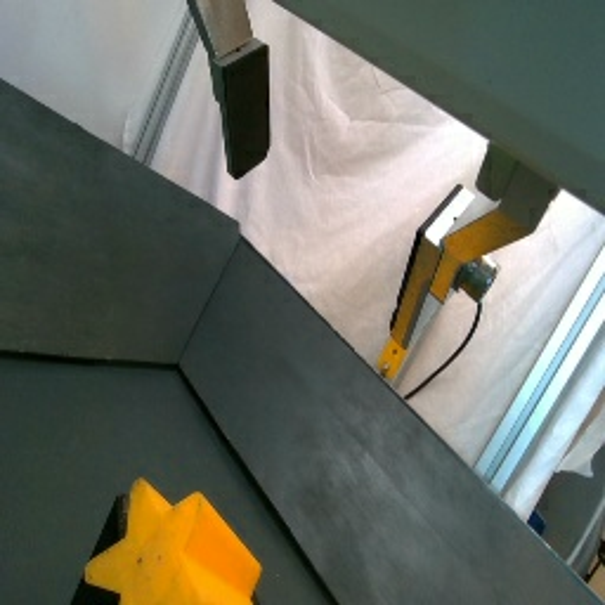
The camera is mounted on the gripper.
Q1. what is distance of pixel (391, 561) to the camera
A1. around 15.4 inches

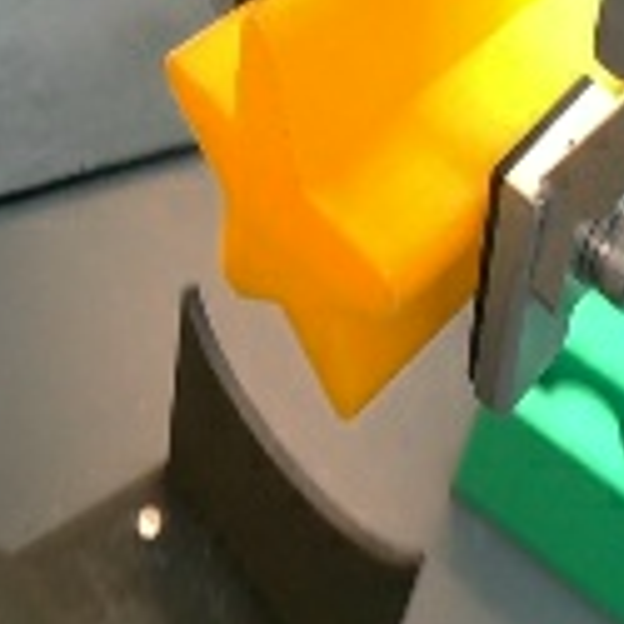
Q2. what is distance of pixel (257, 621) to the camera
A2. around 11.5 inches

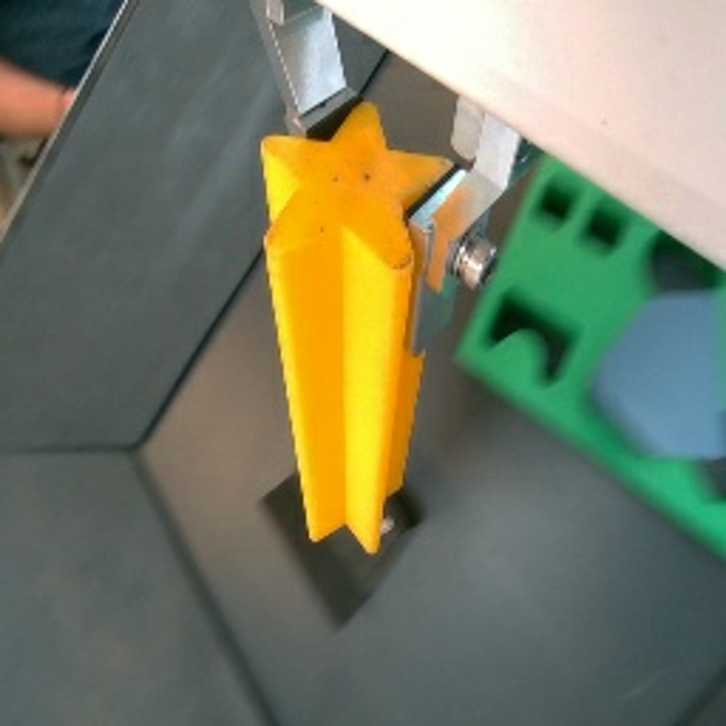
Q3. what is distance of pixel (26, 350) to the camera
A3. around 19.3 inches

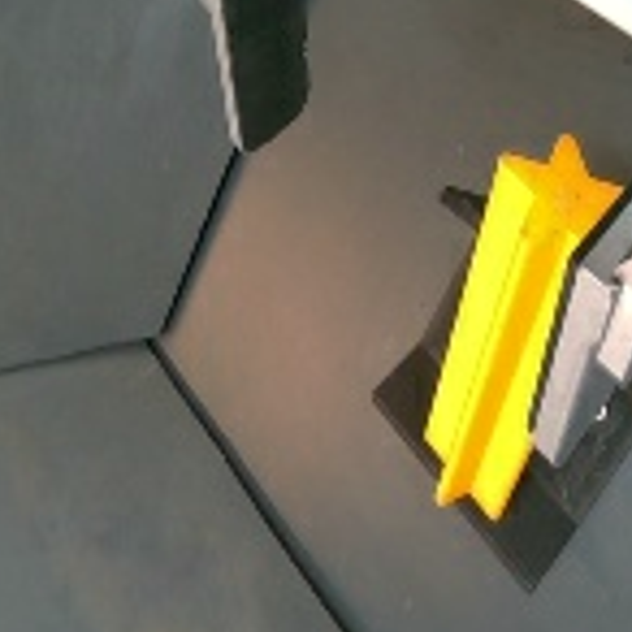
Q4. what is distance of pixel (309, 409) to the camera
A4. around 18.0 inches

